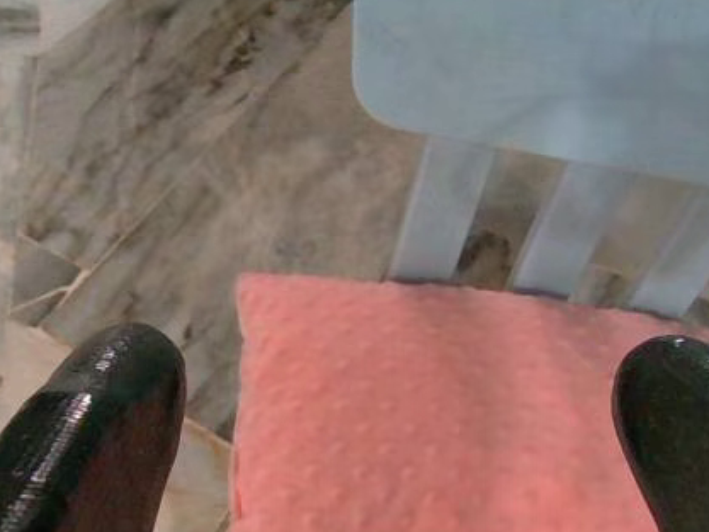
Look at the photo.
(1) Distance of the surface at (378,152) from camera < 2000 millimetres? (yes/no)
Solution: Yes.
(2) Less than 220 millimetres between the lens and the surface at (306,356)? (yes/no)
Solution: No.
(3) Locate the pillow with one point. Write 'absent' for anything that's not in the picture.
Solution: (470,490)
